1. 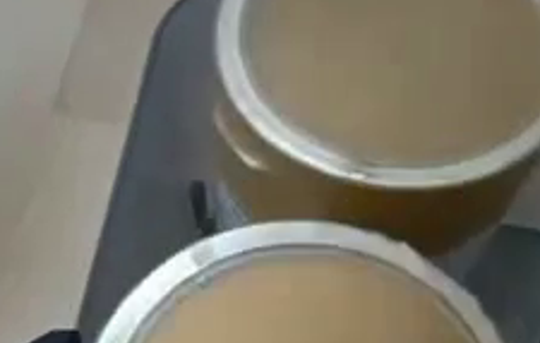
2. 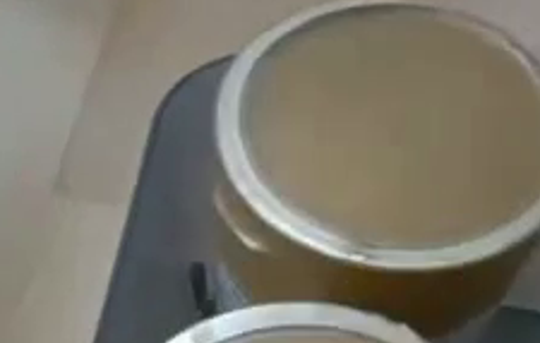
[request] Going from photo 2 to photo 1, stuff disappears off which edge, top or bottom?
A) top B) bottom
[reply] A) top
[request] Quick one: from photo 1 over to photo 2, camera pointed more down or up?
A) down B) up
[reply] B) up
